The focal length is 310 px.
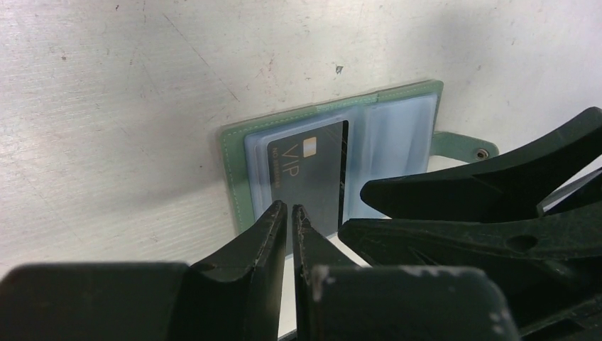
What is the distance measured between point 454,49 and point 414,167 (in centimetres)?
8.6

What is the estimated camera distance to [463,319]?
0.029 metres

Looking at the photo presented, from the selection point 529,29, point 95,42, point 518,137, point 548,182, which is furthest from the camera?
point 518,137

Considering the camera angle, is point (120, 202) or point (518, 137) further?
point (518, 137)

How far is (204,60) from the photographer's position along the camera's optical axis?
0.452 feet

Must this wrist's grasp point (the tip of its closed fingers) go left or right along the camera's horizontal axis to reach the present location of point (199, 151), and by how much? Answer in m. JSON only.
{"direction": "left", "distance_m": 0.046}

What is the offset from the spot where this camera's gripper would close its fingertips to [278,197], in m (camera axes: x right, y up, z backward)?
(-0.007, 0.003, -0.034)

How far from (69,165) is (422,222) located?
0.157 meters

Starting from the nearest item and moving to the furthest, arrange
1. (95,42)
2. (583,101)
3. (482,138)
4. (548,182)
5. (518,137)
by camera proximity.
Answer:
(95,42), (548,182), (482,138), (518,137), (583,101)

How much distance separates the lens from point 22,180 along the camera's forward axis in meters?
0.125

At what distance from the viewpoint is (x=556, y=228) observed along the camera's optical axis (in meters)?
0.106

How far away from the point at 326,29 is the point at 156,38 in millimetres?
82

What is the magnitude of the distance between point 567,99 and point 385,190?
0.295 m

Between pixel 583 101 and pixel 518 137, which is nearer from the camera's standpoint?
pixel 518 137

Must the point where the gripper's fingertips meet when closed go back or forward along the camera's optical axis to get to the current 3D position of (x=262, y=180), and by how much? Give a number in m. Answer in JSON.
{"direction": "forward", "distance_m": 0.024}

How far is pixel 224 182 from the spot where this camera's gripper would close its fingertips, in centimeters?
4.4

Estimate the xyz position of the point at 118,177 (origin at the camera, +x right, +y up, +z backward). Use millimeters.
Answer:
(-85, -2, -143)

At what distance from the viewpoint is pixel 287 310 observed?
0.835 ft

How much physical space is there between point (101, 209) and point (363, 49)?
16.2cm

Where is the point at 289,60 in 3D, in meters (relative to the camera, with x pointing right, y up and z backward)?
(-0.005, 0.058, -0.157)

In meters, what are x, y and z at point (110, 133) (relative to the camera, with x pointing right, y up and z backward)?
(-0.082, 0.018, -0.133)

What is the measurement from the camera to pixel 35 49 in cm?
10.9

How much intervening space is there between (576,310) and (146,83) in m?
0.184

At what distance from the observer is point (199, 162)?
15.9cm

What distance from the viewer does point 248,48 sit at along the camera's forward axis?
0.145m

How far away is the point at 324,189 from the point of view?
0.198 m

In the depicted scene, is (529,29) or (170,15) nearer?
(170,15)
